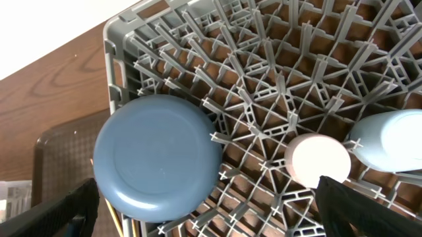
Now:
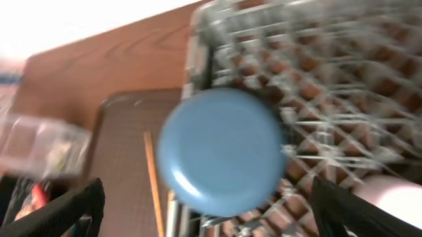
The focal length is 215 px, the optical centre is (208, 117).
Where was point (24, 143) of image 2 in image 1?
out of view
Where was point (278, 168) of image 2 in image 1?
[214, 156]
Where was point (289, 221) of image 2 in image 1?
[240, 201]
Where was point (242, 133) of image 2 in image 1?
[171, 134]
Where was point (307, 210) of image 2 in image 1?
[253, 186]
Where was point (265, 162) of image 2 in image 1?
[199, 154]
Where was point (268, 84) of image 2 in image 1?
[193, 81]
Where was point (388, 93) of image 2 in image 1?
[290, 63]
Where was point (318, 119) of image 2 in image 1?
[242, 101]
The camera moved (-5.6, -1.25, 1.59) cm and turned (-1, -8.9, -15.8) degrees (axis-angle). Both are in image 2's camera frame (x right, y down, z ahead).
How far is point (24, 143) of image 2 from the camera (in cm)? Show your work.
Match in image 1: out of view, so can't triangulate
Estimated depth: about 68.3 cm
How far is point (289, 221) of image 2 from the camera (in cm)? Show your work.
Match in image 1: (240, 201)
Lens distortion: small
With the camera's turn undone = (240, 201) rotated by (1, 8.9, 15.8) degrees = (250, 209)
Disparity in x = 250 - 289 = -39 px
Pixels from centre = 250 - 208 = 42 px
Depth = (focal length * move right - pixels from centre * move ahead) / disparity = (215 * (-5.6) - 42 * 1.59) / (-39) = (-1204 - 66.78) / (-39) = -1270.78 / (-39) = 32.6 cm
